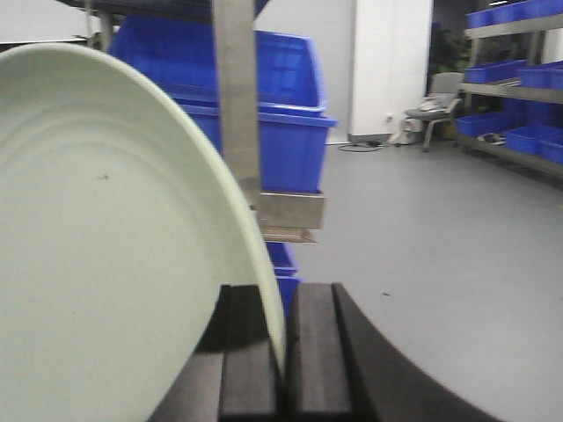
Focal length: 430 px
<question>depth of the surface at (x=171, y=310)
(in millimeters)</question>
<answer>152 mm</answer>
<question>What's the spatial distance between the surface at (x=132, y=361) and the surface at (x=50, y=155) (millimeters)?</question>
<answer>86 mm</answer>
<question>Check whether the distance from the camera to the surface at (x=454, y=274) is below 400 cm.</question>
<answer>yes</answer>
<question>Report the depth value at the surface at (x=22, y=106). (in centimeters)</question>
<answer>17.1 cm</answer>
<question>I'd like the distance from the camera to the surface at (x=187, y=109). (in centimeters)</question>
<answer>74.7 cm</answer>
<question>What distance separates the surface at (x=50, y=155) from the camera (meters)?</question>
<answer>0.173 m</answer>
